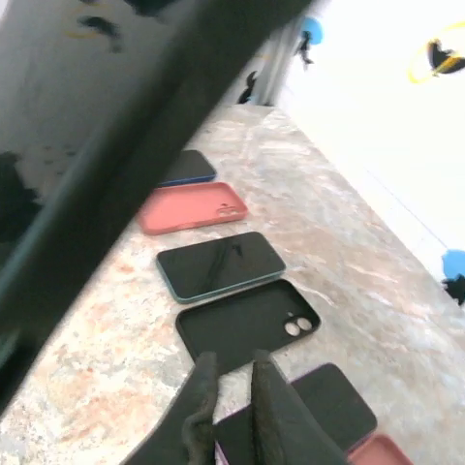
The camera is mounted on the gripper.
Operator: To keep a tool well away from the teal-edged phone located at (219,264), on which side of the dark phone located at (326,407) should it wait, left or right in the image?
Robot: right
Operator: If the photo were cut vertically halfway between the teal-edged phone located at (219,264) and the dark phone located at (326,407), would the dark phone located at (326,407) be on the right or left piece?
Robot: right
